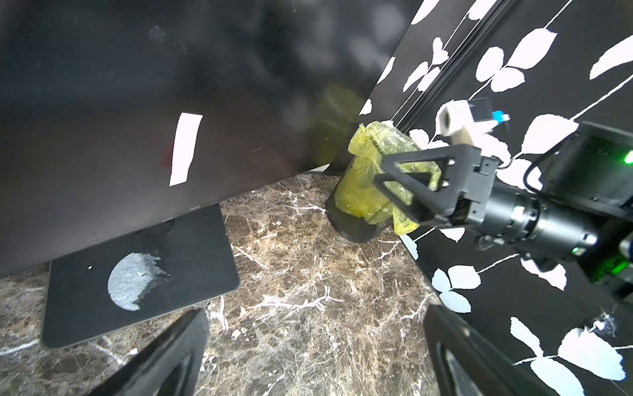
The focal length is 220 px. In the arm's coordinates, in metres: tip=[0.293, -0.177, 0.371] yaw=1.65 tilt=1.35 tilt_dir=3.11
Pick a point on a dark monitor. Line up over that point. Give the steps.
Dark monitor: pixel (254, 77)
Spot straight below the gripper: below the image
Offset right in the image ≈ -0.067 m
Offset up in the image ≈ 0.199 m
Image right, in the arm's axes = (cos(yaw), sin(yaw)) = (cos(1.65), sin(1.65)) = (-0.079, 0.997)
Image up, in the arm's axes = (-sin(yaw), cos(yaw)) = (-0.997, -0.079)
Move = offset right × image right + offset up × image up = -0.067 × (-0.079, 0.997) + 0.199 × (-0.997, -0.079) = (-0.193, -0.083) m
New position = tip + move = (0.293, -0.177) + (-0.193, -0.083) = (0.100, -0.260) m
Length of the move = √((-0.193)² + (-0.083)²) = 0.210 m
Already lined up (within 0.02 m)? 0.210 ≥ 0.02, so no
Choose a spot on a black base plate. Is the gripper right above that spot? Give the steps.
Black base plate: pixel (176, 270)
Spot straight below the gripper: below the image
Offset right in the image ≈ -0.103 m
Offset up in the image ≈ 0.175 m
Image right, in the arm's axes = (cos(yaw), sin(yaw)) = (cos(1.65), sin(1.65)) = (-0.079, 0.997)
Image up, in the arm's axes = (-sin(yaw), cos(yaw)) = (-0.997, -0.079)
Move = offset right × image right + offset up × image up = -0.103 × (-0.079, 0.997) + 0.175 × (-0.997, -0.079) = (-0.166, -0.117) m
New position = tip + move = (0.293, -0.177) + (-0.166, -0.117) = (0.127, -0.294) m
Length of the move = √((-0.166)² + (-0.117)²) = 0.203 m
Lined up (within 0.02 m)? 0.203 ≥ 0.02, so no
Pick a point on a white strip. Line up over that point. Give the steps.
White strip: pixel (190, 120)
Spot straight below the gripper: below the image
Offset right in the image ≈ -0.108 m
Offset up in the image ≈ 0.160 m
Image right, in the arm's axes = (cos(yaw), sin(yaw)) = (cos(1.65), sin(1.65)) = (-0.079, 0.997)
Image up, in the arm's axes = (-sin(yaw), cos(yaw)) = (-0.997, -0.079)
Move = offset right × image right + offset up × image up = -0.108 × (-0.079, 0.997) + 0.160 × (-0.997, -0.079) = (-0.151, -0.120) m
New position = tip + move = (0.293, -0.177) + (-0.151, -0.120) = (0.142, -0.297) m
Length of the move = √((-0.151)² + (-0.120)²) = 0.193 m
Already lined up (within 0.02 m)? 0.193 ≥ 0.02, so no
